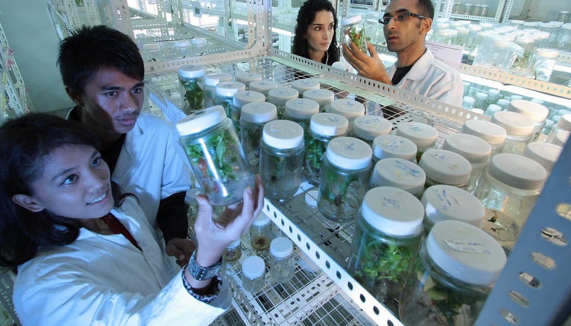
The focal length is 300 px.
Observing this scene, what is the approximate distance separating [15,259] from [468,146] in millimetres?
1137

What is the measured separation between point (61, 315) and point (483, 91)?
2723mm

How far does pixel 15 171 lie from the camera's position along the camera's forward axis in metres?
0.74

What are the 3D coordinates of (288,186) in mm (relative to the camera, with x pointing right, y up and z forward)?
(8, -56, 727)

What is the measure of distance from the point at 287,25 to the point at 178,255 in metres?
2.59

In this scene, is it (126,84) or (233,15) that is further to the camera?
(233,15)

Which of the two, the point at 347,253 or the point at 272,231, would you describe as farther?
the point at 272,231

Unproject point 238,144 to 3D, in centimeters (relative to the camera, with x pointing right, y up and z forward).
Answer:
(-10, 4, 62)

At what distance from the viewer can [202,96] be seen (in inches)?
44.2

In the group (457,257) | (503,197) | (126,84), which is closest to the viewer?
(457,257)

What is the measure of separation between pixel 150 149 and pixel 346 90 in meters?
0.88

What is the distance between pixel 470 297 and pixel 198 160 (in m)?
0.48

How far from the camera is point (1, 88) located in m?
2.48

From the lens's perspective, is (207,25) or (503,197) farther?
(207,25)

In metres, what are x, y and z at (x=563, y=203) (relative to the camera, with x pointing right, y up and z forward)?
(0.24, -0.03, 0.25)

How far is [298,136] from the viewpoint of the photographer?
0.64 metres

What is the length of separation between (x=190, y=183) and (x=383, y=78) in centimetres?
106

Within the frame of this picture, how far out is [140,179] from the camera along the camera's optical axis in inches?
53.1

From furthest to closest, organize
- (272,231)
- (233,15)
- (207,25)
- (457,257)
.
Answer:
1. (207,25)
2. (233,15)
3. (272,231)
4. (457,257)

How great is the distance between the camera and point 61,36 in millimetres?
3995

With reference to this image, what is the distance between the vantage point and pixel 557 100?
4.39ft

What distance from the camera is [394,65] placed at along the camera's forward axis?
186 centimetres

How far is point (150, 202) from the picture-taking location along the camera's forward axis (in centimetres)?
139
